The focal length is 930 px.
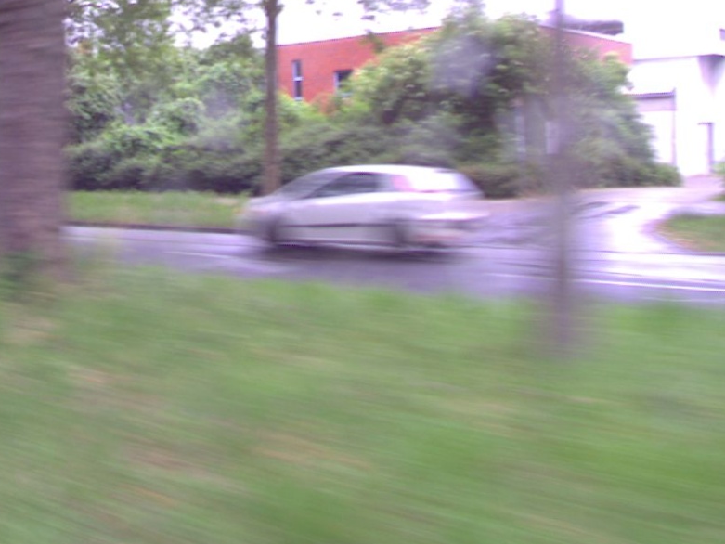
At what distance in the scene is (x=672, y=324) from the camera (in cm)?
1093

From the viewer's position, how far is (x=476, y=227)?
1449cm

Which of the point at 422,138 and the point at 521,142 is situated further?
the point at 422,138

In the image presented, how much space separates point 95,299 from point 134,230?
662 millimetres

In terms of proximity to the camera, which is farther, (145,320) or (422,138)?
(422,138)

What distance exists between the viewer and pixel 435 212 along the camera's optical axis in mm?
14808

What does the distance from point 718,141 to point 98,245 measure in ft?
165

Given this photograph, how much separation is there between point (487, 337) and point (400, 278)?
23.7ft

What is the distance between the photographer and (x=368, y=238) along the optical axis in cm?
1535

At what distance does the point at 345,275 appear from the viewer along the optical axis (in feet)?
50.8

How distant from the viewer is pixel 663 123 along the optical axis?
155 ft

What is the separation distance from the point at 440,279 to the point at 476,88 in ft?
47.4

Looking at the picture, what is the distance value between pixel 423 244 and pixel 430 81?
15.8m

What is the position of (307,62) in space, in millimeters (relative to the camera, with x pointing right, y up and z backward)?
(-2481, 9285, -41961)

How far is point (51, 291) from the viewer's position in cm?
698

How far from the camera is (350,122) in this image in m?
32.3

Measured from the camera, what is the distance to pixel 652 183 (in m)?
34.5

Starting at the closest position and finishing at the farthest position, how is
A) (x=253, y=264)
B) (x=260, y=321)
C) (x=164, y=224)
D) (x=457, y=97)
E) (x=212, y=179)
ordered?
(x=260, y=321) < (x=253, y=264) < (x=164, y=224) < (x=457, y=97) < (x=212, y=179)

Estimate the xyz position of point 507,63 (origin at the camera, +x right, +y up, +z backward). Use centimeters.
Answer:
(415, 594, -2777)

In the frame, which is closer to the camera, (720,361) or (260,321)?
(720,361)

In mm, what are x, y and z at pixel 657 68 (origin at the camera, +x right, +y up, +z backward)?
(15041, 10419, -50894)

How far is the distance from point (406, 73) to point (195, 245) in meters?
12.5

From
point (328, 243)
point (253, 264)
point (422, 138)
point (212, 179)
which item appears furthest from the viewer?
point (422, 138)
